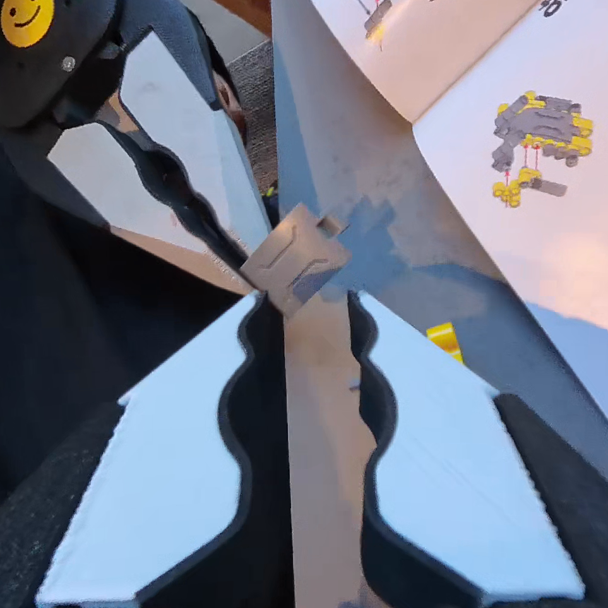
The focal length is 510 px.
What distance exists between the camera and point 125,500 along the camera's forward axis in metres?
0.07

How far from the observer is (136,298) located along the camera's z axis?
0.27 metres

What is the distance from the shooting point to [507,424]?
8.7 centimetres

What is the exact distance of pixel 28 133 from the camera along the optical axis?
0.21 meters

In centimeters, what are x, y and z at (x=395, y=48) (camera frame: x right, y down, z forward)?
(3.0, -8.0, 17.0)

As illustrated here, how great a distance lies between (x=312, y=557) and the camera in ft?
0.67

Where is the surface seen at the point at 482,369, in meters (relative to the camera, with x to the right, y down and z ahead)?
(0.059, 0.023, 0.163)

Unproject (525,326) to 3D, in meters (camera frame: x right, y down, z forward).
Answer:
(0.069, 0.008, 0.156)

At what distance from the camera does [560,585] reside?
0.06 meters

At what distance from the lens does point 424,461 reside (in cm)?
8.0

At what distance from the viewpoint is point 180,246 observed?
0.18 m

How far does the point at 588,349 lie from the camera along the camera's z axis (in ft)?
0.46
